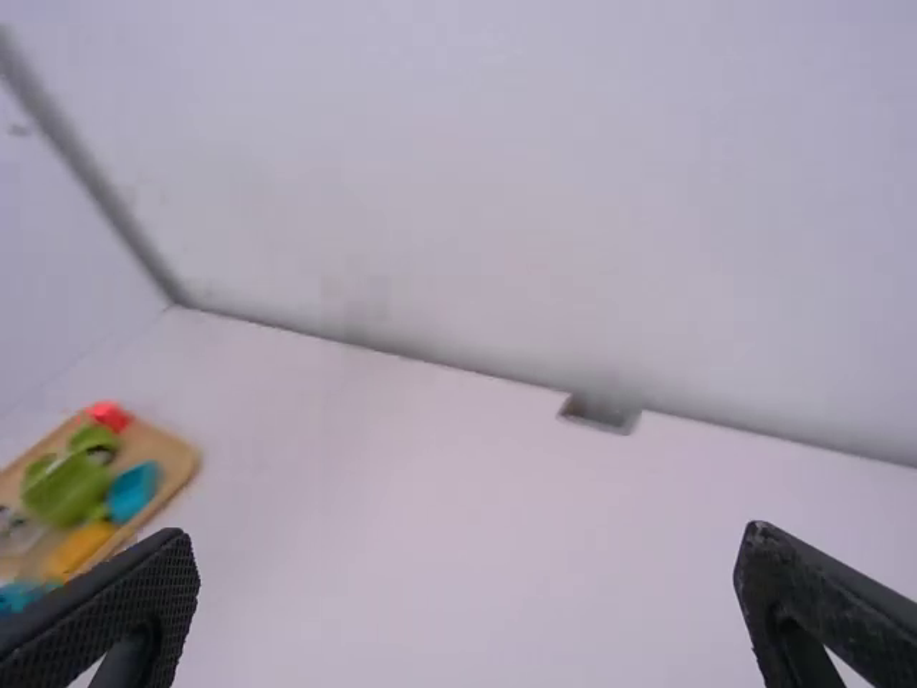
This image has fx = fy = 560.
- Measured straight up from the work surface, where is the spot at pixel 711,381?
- 25 millimetres
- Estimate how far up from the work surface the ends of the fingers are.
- 272 millimetres
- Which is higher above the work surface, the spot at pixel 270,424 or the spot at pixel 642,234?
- the spot at pixel 642,234
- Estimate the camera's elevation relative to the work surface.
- 355 millimetres
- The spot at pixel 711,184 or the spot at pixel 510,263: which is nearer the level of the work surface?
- the spot at pixel 510,263
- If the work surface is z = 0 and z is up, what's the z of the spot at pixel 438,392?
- 0 millimetres
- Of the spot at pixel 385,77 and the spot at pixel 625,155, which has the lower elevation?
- the spot at pixel 625,155
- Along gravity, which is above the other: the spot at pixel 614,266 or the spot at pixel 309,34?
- the spot at pixel 309,34
